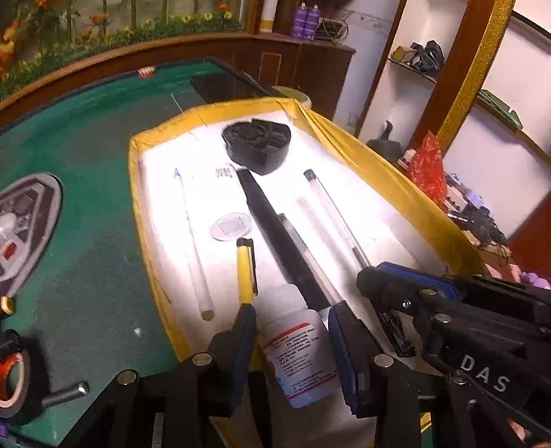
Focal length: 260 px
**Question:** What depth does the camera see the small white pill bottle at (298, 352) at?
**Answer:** approx. 10.3 cm

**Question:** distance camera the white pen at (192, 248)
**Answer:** approx. 17.5 cm

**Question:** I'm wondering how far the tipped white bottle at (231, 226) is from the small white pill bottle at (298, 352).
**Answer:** approx. 10.1 cm

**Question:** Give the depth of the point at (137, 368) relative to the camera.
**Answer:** approx. 11.9 cm

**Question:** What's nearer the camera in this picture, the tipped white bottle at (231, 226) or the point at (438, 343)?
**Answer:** the point at (438, 343)

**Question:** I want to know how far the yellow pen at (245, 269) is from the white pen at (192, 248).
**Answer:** approx. 4.2 cm

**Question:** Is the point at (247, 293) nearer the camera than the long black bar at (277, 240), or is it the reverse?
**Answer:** the point at (247, 293)

